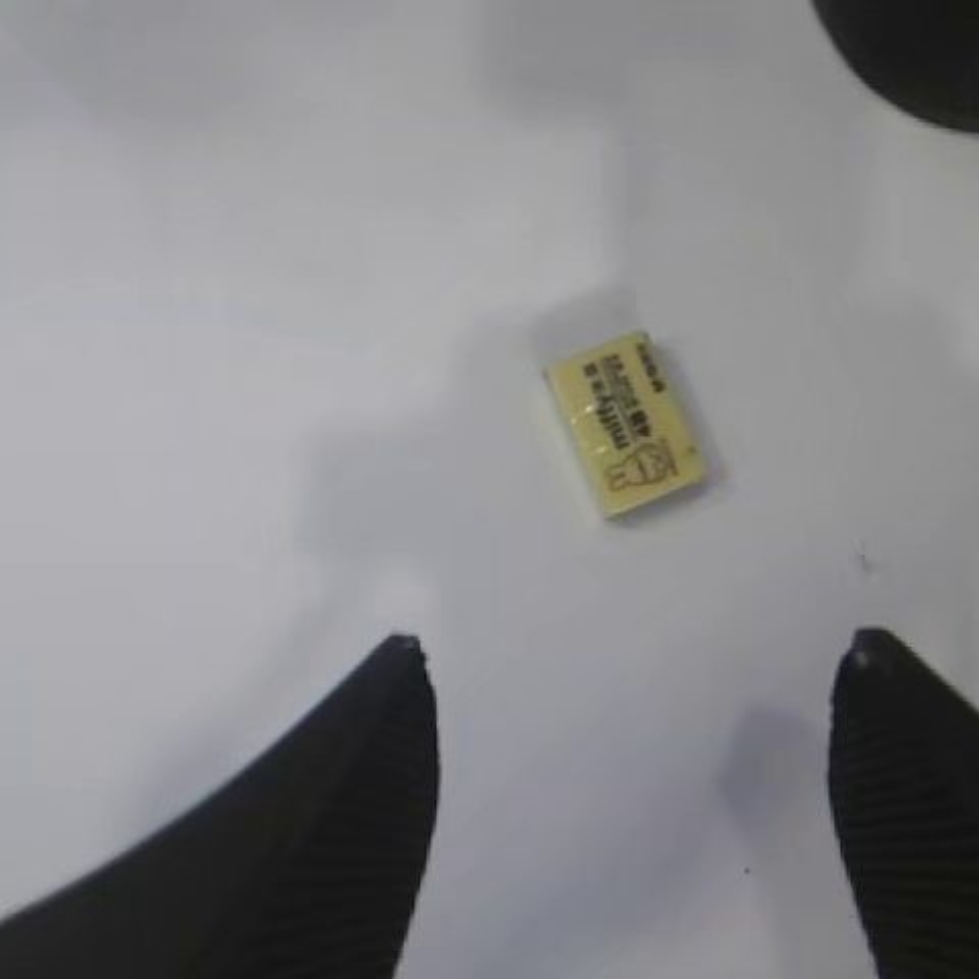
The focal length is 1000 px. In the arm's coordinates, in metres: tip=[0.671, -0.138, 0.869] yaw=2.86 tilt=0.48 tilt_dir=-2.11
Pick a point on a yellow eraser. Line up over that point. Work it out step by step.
Yellow eraser: at (629, 425)
Going straight down, the gripper lands at: (569, 590)
Offset right in the picture: about 0.011 m
Offset up in the picture: about 0.033 m
Picture right, in the arm's axes = (cos(yaw), sin(yaw)) = (cos(2.86), sin(2.86)) = (-0.961, 0.278)
Picture up, in the arm's axes = (-sin(yaw), cos(yaw)) = (-0.278, -0.961)
Move = offset right * picture right + offset up * picture up = 0.011 * (-0.961, 0.278) + 0.033 * (-0.278, -0.961) = (-0.020, -0.029) m
Goal = tip + move = (0.671, -0.138) + (-0.020, -0.029) = (0.651, -0.167) m
Distance to move = sqrt((-0.020)^2 + (-0.029)^2) = 0.035 m
Lined up before moving (within 0.02 m)? 0.035 >= 0.02, so no
